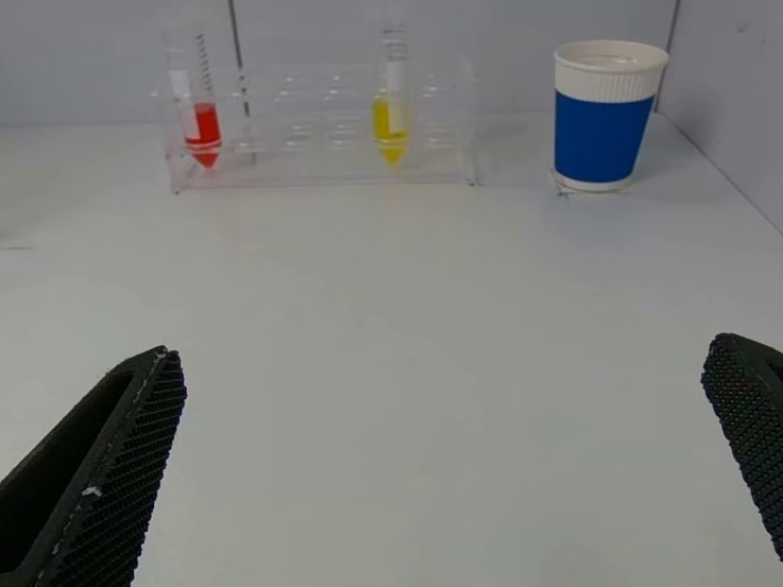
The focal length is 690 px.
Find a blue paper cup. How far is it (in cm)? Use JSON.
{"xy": [610, 70], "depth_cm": 45.3}
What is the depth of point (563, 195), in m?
0.51
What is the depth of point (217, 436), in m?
0.31
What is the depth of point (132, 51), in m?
0.64
